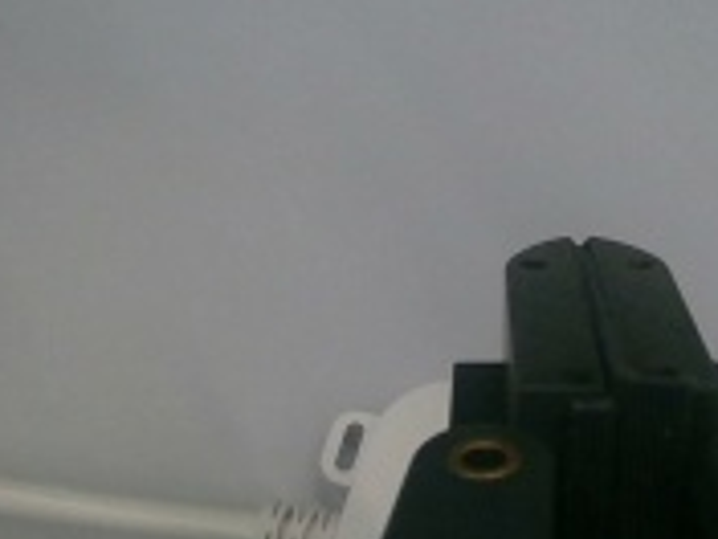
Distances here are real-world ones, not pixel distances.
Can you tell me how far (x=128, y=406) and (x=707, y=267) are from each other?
14.3 centimetres

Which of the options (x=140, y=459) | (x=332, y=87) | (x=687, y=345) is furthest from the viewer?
(x=332, y=87)

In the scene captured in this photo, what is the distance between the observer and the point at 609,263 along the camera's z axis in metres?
0.09

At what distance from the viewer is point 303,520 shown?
6.68 inches

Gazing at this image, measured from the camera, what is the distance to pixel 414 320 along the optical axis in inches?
8.42

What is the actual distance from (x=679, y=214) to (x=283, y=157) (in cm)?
10.6

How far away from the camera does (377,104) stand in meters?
0.25

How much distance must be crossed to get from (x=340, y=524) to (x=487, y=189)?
0.10 m

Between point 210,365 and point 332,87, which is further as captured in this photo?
point 332,87

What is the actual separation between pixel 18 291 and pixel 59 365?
0.02 meters

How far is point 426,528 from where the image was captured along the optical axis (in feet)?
0.21

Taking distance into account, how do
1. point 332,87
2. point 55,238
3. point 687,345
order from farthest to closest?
point 332,87 > point 55,238 > point 687,345

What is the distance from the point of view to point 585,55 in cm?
25.4

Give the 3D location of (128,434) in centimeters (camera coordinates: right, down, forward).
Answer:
(-5.0, 3.6, 20.4)

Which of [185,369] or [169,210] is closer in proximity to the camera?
[185,369]

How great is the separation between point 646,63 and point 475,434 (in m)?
0.21

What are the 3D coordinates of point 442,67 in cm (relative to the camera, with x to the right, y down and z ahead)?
(2.5, -5.8, 25.4)

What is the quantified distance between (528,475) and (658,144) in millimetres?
189

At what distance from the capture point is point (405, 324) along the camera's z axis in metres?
0.21

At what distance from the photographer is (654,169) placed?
23.2 cm

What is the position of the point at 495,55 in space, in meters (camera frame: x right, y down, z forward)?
(0.040, -0.063, 0.255)

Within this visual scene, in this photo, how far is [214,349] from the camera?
0.21 meters

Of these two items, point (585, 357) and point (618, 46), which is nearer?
point (585, 357)
